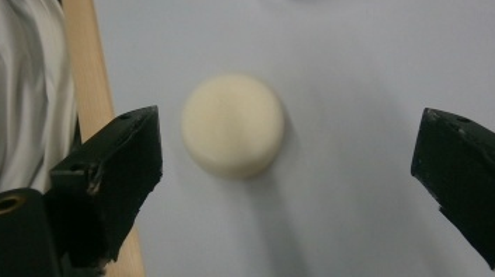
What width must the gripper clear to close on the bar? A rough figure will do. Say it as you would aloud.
Six centimetres
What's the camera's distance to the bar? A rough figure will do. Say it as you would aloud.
Eighteen centimetres
